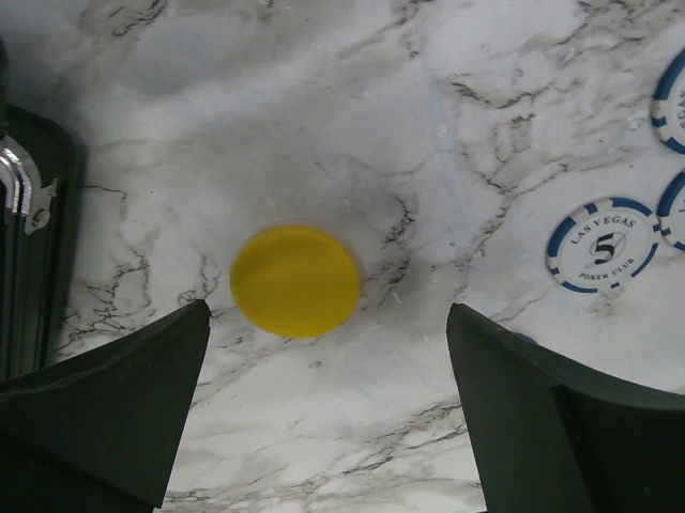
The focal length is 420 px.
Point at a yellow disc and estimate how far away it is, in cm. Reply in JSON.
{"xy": [293, 275], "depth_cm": 16.0}
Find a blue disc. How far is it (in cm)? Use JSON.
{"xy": [669, 95], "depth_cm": 12.9}
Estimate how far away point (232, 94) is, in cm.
13.1
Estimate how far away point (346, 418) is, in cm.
21.0
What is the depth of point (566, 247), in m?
0.157
